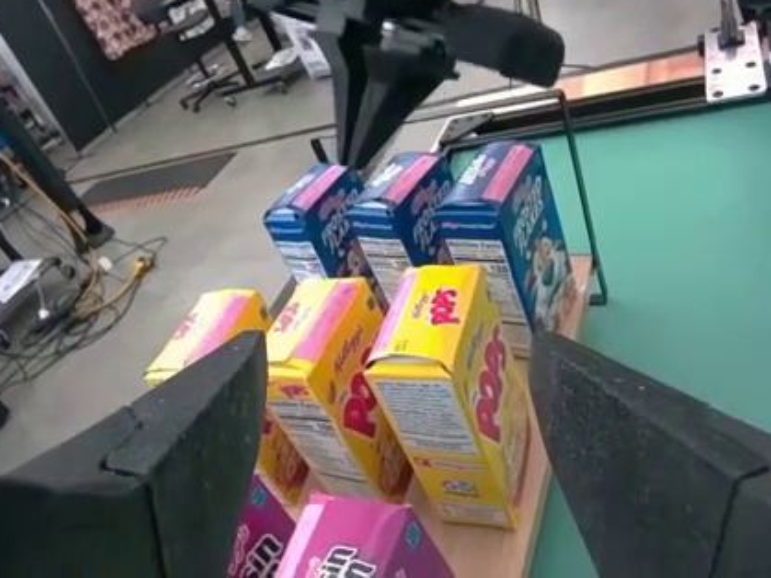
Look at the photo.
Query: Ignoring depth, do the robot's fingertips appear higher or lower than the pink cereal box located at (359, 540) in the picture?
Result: The robot's fingertips are higher in the picture.
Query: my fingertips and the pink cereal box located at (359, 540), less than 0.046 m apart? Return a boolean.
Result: false
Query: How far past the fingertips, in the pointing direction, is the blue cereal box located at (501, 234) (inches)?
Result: Close to 8.6 in.
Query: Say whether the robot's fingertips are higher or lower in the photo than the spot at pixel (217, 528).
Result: The robot's fingertips are higher in the photo.
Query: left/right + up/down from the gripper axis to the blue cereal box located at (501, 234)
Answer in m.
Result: Go 0.075 m to the right and 0.048 m down.
